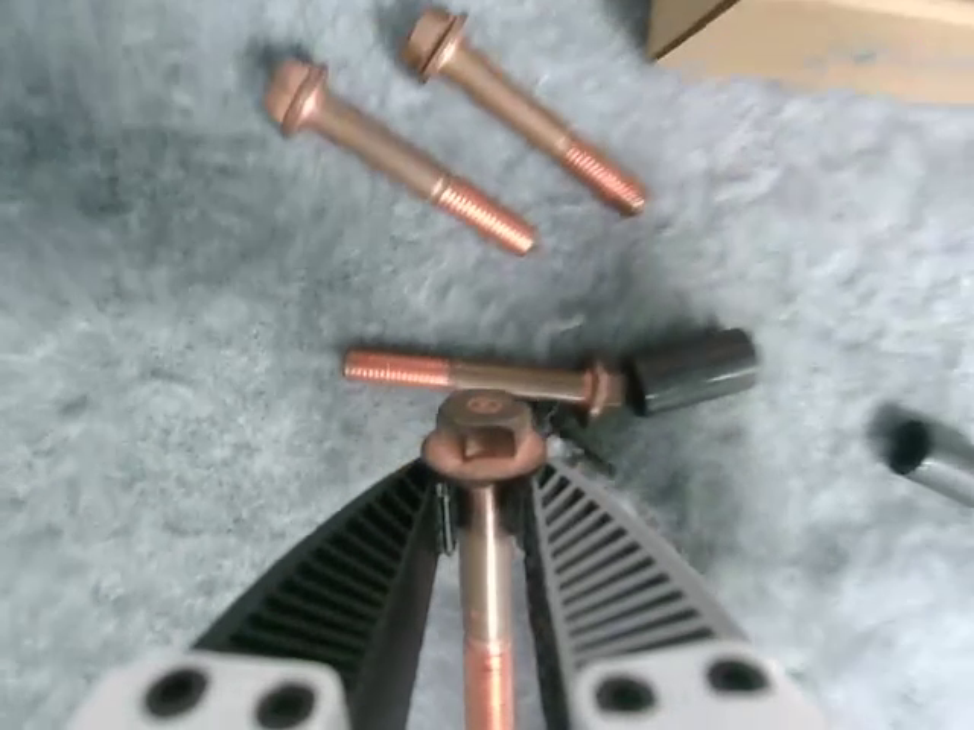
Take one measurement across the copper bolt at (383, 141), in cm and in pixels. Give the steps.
Real size ≈ 5.9 cm
Edges: (269, 82), (491, 198)
Apparent size = √((491 − 269)² + (198 − 82)²) = 250 px
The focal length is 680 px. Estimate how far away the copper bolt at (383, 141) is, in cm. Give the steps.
Depth = focal length × real size ÷ apparent size = 680 × 5.9 ÷ 250 = 16.0 cm
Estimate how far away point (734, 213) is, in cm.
19.7
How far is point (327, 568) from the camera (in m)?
0.098
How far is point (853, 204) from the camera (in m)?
0.204
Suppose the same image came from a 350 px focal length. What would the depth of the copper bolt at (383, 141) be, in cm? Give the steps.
Depth = focal length × real size ÷ apparent size = 350 × 5.9 ÷ 250 = 8.3 cm
